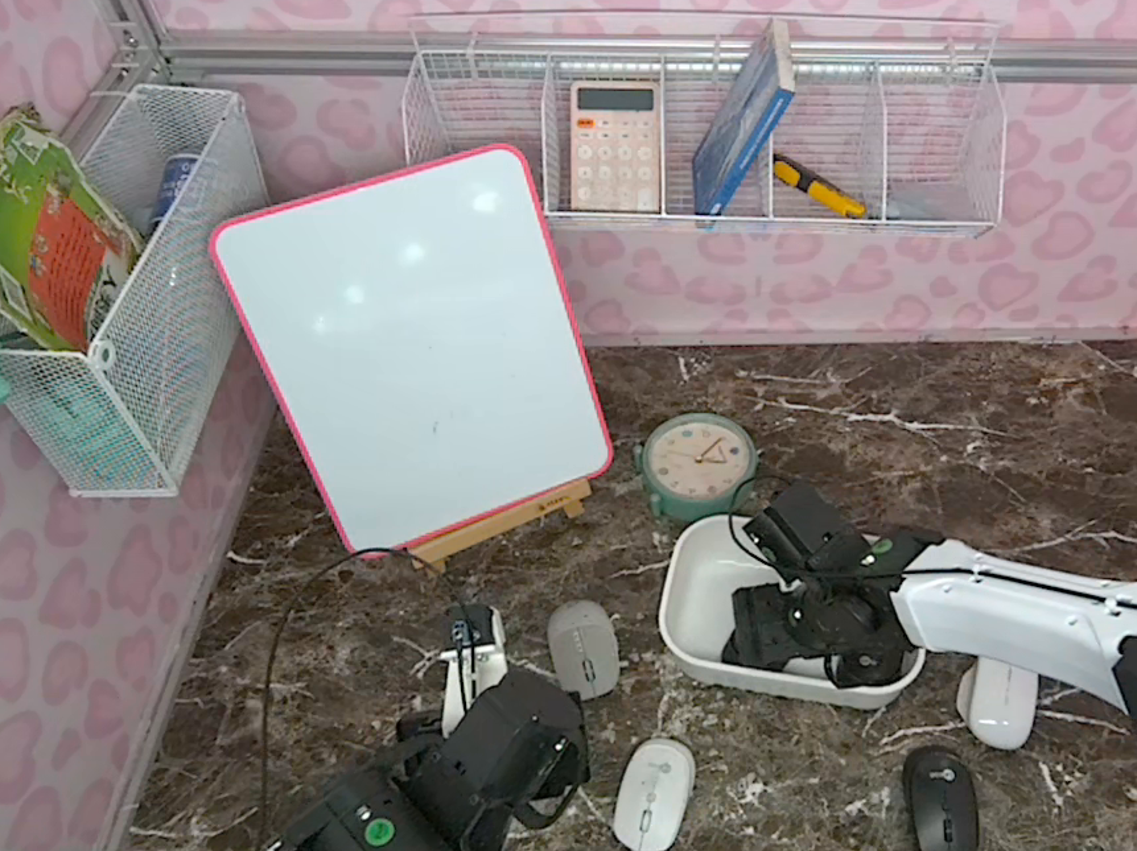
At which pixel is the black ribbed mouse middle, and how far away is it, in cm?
(942, 789), 85.5 cm
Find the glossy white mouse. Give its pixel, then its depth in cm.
(1000, 711), 90.2 cm
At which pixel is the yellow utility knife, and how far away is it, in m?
(835, 201), 0.999 m
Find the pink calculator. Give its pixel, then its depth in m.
(616, 129), 0.965 m
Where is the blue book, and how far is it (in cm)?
(762, 98), 88.1 cm
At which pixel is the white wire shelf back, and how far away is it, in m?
(668, 119), 1.012 m
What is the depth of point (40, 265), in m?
0.742
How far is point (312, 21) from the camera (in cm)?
96.1
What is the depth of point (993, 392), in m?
1.186
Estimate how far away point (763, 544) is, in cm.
76.6
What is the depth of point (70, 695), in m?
0.873
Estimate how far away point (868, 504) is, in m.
1.076
